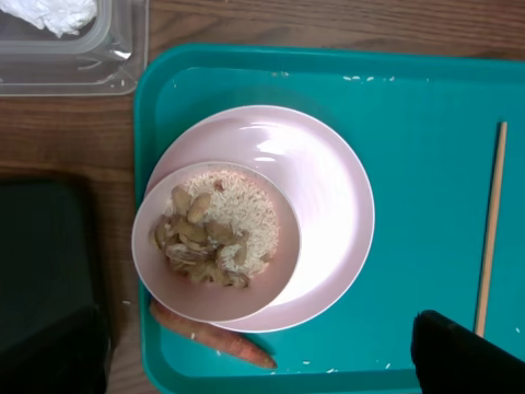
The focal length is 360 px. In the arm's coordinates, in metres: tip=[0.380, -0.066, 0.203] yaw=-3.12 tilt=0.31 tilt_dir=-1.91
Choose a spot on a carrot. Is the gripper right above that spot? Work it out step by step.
Carrot: at (222, 339)
Spot straight below the gripper: (233, 202)
Gap right in the image ≈ -0.011 m
Gap up in the image ≈ -0.118 m
Image right, in the arm's axes = (cos(yaw), sin(yaw)) = (cos(-3.12), sin(-3.12)) = (-1.000, -0.022)
Image up, in the arm's axes = (-sin(yaw), cos(yaw)) = (0.022, -1.000)
Move = gap right · image right + gap up · image up = -0.011 · (-1.000, -0.022) + (-0.118) · (0.022, -1.000) = (0.008, 0.118) m
New position = tip + move = (0.380, -0.066) + (0.008, 0.118) = (0.388, 0.052) m
Length of the move = √(0.008² + 0.118²) = 0.118 m
Lined up (within 0.02 m)? 0.118 ≥ 0.02, so no
